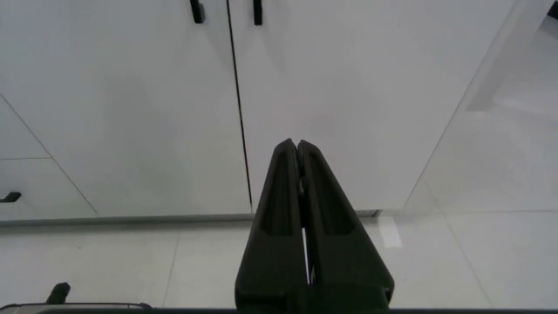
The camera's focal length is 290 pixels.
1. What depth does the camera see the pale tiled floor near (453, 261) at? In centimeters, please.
Roughly 73.0 cm
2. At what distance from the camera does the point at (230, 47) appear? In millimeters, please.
Roughly 398 mm
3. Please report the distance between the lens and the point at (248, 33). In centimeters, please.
Roughly 38.0 cm
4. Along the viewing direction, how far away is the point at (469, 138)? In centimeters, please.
Roughly 104.7 cm
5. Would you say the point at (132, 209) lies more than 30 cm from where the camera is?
Yep
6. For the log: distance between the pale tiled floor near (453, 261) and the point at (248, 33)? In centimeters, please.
Roughly 74.7 cm
